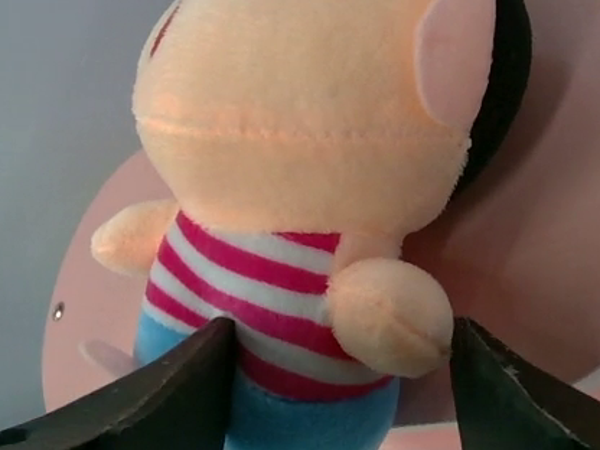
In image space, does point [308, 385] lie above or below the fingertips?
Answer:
Below
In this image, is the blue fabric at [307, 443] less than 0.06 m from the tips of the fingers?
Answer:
Yes
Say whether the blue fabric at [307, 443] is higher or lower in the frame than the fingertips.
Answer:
Lower
